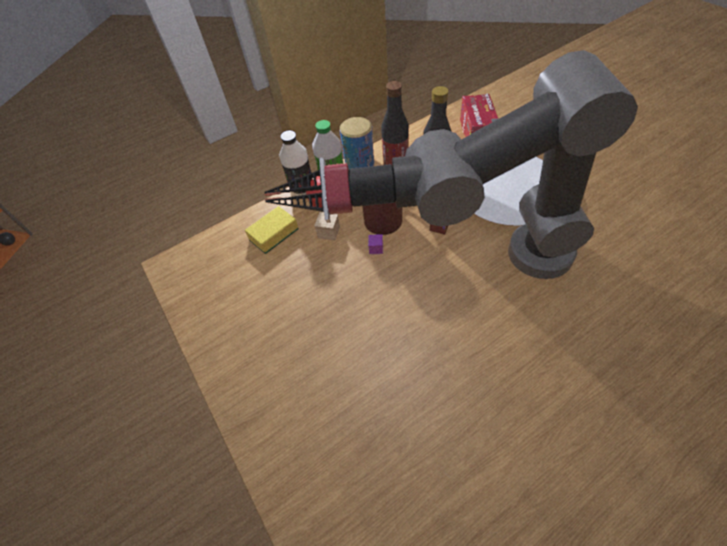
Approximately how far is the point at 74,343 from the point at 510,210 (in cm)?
174.0

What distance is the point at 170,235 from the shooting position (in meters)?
2.033

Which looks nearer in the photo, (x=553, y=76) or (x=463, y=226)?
(x=553, y=76)

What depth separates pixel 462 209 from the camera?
602 millimetres

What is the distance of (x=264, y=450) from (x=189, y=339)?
0.873ft

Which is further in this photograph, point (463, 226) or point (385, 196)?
point (463, 226)

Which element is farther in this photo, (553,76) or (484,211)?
(484,211)

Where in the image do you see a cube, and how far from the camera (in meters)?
(327, 228), 0.890 meters

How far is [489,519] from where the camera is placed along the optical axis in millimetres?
592

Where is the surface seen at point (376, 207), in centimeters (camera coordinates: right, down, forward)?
(2.6, -13.1, 84.6)

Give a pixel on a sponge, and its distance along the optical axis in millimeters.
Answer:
(272, 229), 903 millimeters

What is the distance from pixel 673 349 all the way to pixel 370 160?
711 millimetres

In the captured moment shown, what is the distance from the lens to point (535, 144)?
0.565 m

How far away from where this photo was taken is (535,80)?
1205 mm

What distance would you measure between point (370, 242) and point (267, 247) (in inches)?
8.64

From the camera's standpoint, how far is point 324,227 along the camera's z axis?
0.889 meters

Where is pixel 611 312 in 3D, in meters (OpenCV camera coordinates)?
(0.444, 0.071, 0.762)

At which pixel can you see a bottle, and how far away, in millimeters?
(394, 126), 881 millimeters

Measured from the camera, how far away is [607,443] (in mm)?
636

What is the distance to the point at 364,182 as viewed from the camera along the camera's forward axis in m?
0.596
